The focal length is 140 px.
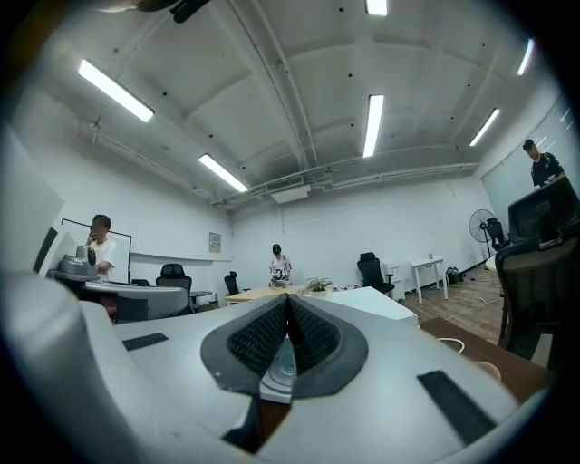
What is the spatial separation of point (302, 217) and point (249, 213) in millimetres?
1728

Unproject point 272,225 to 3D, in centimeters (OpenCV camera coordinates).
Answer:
(-52.2, -13.9, 387.7)

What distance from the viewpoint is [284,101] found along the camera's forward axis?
159.0 cm

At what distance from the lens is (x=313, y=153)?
9.625 ft

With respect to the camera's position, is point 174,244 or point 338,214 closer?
point 174,244

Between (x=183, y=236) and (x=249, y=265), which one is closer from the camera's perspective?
(x=183, y=236)

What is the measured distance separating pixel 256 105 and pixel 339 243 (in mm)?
3215

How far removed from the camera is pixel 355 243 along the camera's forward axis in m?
3.043

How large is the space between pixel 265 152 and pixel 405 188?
3.538 meters

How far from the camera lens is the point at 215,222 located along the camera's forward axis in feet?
12.263

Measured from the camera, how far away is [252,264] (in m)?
3.855

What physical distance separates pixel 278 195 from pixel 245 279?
261.4 centimetres

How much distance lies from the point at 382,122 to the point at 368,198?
69.91 inches

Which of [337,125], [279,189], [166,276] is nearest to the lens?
[166,276]

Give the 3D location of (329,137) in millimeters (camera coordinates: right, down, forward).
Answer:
(829, -1987, 2557)

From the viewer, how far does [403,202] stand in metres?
2.796

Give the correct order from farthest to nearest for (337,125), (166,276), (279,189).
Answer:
(279,189) → (337,125) → (166,276)

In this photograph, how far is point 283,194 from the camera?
10.806 ft

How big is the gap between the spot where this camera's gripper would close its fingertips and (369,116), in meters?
2.301

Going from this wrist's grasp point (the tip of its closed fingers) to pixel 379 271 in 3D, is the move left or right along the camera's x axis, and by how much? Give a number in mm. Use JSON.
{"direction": "right", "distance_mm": 1867}

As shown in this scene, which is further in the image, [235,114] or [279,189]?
[279,189]

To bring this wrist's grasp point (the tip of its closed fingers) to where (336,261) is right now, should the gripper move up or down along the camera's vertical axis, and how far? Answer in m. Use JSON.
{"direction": "down", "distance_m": 0.688}

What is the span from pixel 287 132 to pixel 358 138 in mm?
1668

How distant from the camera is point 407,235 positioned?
2642mm

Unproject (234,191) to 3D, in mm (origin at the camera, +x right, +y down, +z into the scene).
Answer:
(-1616, -1102, 3699)

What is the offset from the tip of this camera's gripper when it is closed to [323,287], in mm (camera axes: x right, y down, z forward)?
(97, 104, 245)

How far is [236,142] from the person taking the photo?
2.309 m
